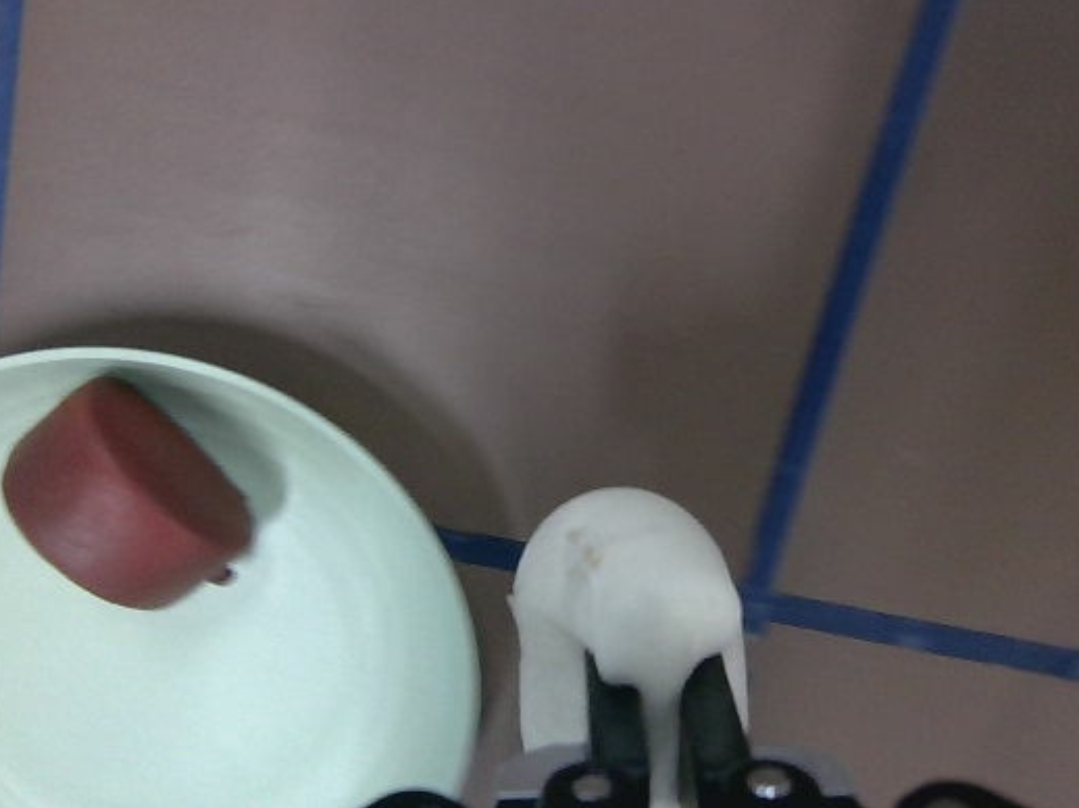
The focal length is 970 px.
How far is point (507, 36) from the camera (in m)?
0.256
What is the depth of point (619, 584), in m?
0.155
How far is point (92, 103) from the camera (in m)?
0.260
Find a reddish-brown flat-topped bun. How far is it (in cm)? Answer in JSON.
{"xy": [115, 496], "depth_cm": 24.1}
